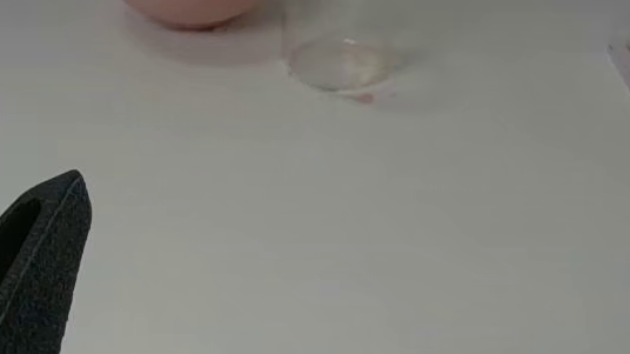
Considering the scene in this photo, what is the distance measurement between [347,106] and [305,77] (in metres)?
0.04

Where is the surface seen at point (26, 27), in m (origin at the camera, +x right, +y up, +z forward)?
(-0.209, 0.108, 0.561)

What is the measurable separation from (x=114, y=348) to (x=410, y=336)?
135mm

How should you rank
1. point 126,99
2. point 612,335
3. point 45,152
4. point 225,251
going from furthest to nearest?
point 126,99
point 45,152
point 225,251
point 612,335

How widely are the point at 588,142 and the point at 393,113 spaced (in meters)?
0.12

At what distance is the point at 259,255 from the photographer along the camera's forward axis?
38.9cm

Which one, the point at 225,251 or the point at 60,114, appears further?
the point at 60,114

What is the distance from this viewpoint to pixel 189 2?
21.02 inches

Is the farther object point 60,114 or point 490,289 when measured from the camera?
point 60,114

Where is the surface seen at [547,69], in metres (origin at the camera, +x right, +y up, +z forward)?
(0.165, 0.075, 0.536)

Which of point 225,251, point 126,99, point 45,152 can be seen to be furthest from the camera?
point 126,99

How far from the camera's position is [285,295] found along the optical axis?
36.7 centimetres

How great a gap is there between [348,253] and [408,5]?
0.28 meters

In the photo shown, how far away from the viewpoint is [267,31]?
0.57 metres

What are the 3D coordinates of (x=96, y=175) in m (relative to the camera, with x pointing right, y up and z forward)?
(-0.123, 0.000, 0.434)

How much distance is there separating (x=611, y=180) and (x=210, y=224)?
235mm

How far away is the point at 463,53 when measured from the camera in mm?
549

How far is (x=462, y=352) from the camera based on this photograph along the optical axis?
1.124 ft

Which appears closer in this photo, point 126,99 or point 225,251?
point 225,251

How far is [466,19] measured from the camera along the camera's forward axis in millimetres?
585

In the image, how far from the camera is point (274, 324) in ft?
1.16

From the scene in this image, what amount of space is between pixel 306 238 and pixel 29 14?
1.029 ft

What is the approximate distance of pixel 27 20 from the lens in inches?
22.46
